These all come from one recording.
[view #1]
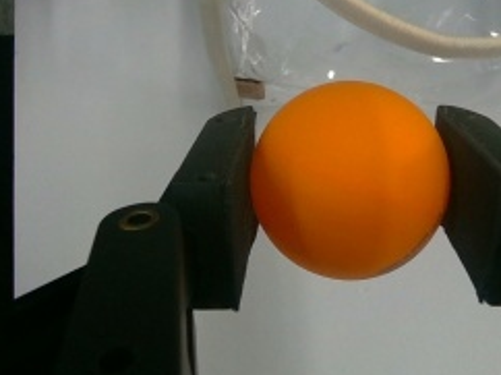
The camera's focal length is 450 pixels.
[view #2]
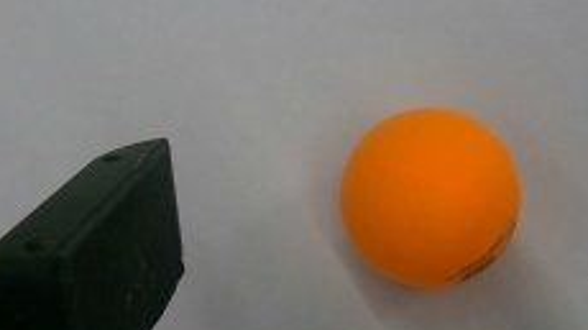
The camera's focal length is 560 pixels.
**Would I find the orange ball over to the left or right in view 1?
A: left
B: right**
B

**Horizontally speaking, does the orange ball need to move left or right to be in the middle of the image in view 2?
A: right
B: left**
B

